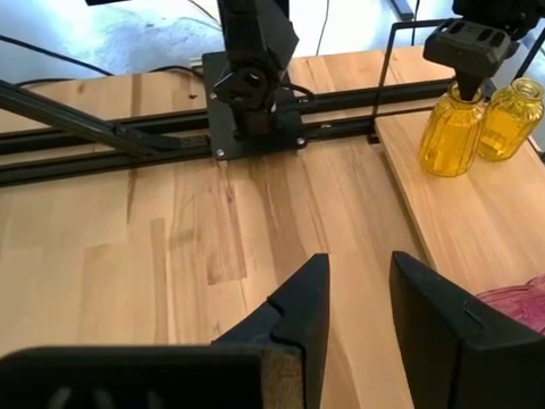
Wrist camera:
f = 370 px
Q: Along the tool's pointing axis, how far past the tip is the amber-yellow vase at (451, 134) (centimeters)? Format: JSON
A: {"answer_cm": 30.8}
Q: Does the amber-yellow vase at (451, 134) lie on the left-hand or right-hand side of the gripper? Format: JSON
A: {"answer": "right"}
